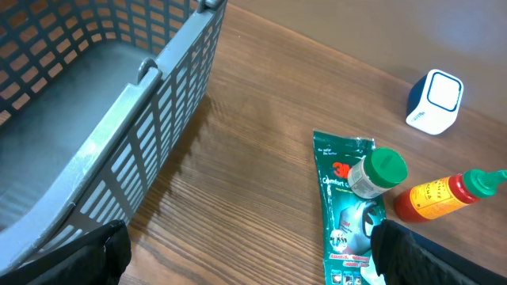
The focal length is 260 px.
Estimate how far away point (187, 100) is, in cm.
35.2
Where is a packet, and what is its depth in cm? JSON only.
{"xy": [352, 214], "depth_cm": 44.9}
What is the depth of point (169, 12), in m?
0.415
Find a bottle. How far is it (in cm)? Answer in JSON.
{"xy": [436, 198], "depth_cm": 40.7}
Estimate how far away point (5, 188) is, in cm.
35.8
